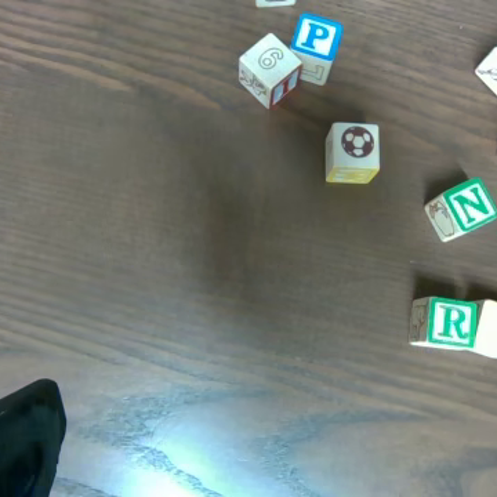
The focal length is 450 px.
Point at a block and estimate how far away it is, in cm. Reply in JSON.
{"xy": [269, 66], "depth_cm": 28.9}
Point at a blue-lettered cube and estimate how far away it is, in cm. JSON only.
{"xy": [319, 32], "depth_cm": 29.6}
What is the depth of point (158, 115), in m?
0.308
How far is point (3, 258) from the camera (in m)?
0.282
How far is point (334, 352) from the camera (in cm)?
28.9
